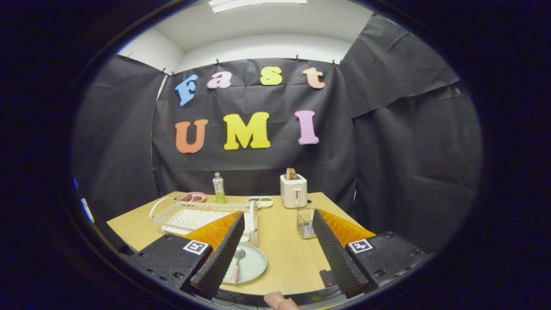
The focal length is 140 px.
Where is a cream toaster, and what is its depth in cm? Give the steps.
Position in the image: (293, 190)
Edge pixels: (280, 191), (306, 190)
Size in pixels = √((306 - 280)² + (191 - 190)²) = 26 px
True size ≈ 13.5 cm
Depth = focal length · true size / size in pixels = 140 · 13.5 / 26 = 72.7 cm
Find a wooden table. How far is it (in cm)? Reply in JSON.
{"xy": [288, 254], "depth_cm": 31.1}
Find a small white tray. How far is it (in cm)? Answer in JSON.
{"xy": [261, 201], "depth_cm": 76.1}
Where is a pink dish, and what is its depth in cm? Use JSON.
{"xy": [195, 197], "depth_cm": 74.7}
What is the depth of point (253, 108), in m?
1.011
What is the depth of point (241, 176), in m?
1.002
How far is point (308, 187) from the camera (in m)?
1.045
